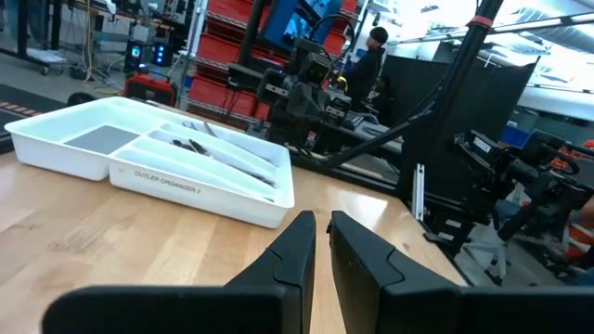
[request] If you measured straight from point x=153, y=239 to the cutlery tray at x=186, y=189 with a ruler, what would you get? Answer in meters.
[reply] 0.089 m.
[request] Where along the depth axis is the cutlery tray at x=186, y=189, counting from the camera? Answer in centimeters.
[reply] 41.8 cm.
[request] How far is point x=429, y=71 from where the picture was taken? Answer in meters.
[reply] 3.559 m.
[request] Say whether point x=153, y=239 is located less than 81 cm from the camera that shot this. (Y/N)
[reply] Y.
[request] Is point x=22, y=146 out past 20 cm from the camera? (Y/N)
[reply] Y.
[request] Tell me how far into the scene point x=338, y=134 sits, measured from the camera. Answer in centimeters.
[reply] 124.0 cm.
